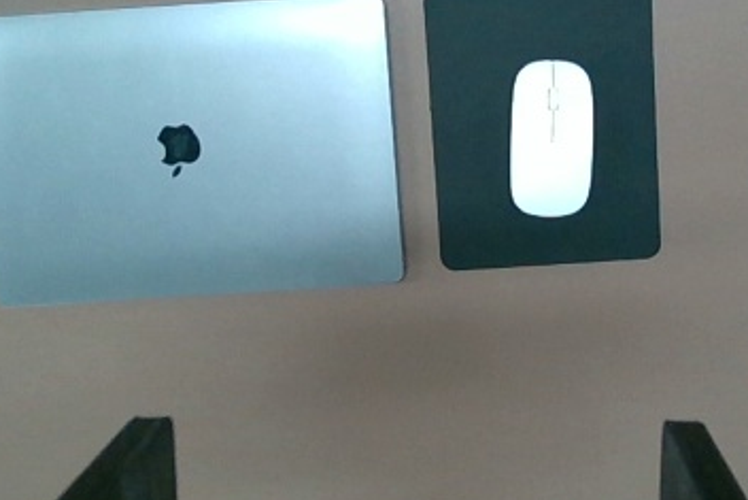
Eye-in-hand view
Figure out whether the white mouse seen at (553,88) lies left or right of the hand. right
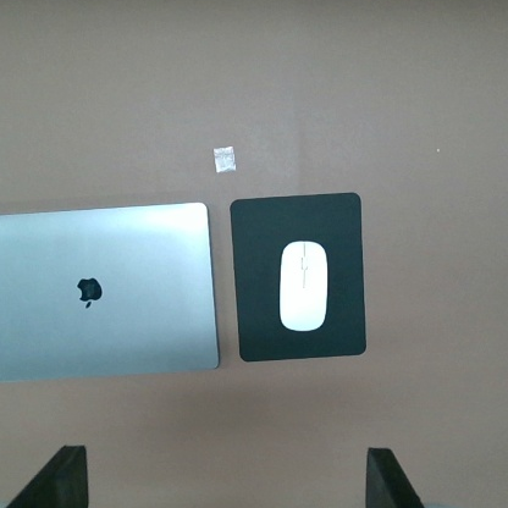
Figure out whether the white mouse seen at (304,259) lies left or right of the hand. right
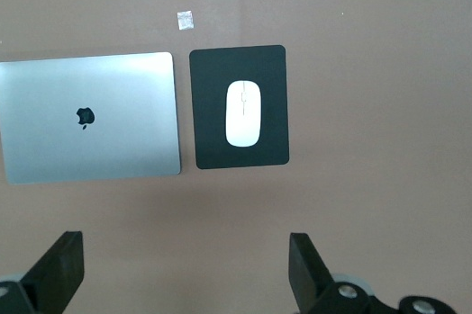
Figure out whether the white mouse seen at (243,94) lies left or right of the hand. right
